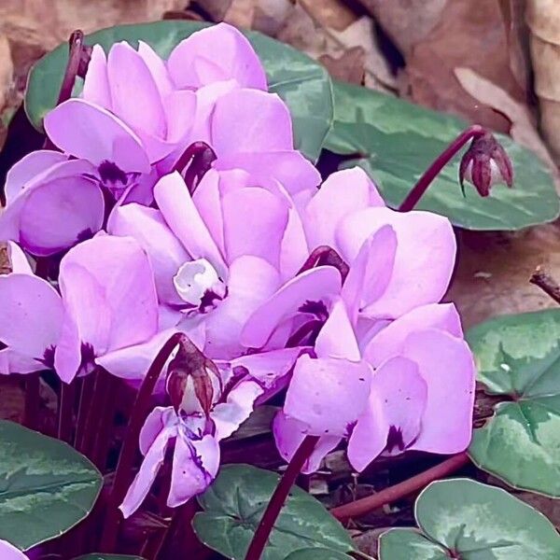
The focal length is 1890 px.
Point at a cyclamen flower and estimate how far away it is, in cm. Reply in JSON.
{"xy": [191, 427], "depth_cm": 29.3}
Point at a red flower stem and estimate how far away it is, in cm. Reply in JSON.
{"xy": [133, 444], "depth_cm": 31.5}
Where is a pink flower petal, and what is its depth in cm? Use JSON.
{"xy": [443, 389], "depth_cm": 30.3}
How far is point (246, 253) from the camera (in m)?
0.31
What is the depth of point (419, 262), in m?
0.31
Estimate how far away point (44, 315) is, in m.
0.30
